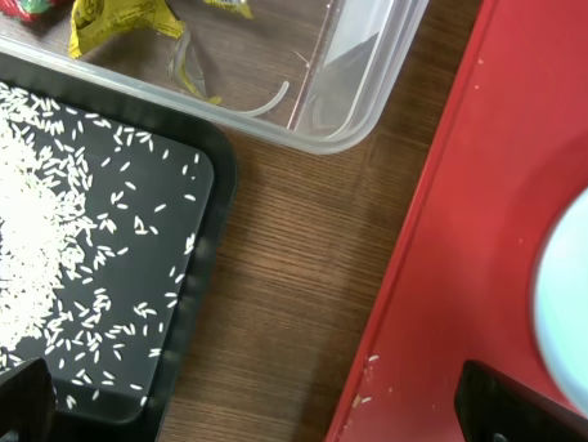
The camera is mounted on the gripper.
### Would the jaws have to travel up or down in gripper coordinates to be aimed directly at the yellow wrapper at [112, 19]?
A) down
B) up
B

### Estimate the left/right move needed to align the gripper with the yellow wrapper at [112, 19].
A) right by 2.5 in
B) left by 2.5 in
B

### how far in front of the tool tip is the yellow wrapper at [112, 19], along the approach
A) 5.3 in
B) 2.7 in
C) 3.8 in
A

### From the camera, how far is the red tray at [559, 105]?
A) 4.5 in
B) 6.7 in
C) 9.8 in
C

